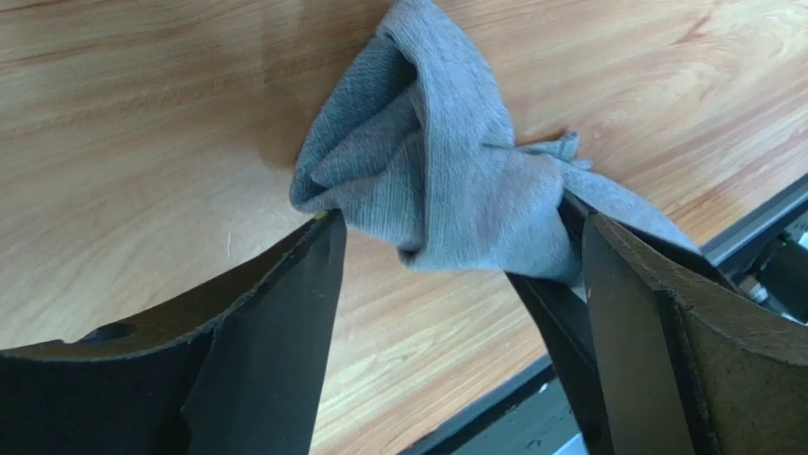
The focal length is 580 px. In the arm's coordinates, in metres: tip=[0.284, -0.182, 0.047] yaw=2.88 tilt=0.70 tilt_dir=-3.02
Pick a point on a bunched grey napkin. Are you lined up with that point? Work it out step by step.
Bunched grey napkin: at (451, 160)
Going straight down, the gripper lands at: (445, 207)
Gap right in the image: about 0.005 m
Gap up in the image: about 0.011 m
Image right, in the arm's axes = (cos(yaw), sin(yaw)) = (cos(2.88), sin(2.88)) = (-0.966, 0.259)
Image up, in the arm's axes = (-sin(yaw), cos(yaw)) = (-0.259, -0.966)
Move = gap right * image right + gap up * image up = 0.005 * (-0.966, 0.259) + 0.011 * (-0.259, -0.966) = (-0.008, -0.009) m
Goal = tip + move = (0.284, -0.182) + (-0.008, -0.009) = (0.276, -0.191) m
Distance to move = sqrt((-0.008)^2 + (-0.009)^2) = 0.012 m
Lined up (within 0.02 m)? 0.012 < 0.02, so yes
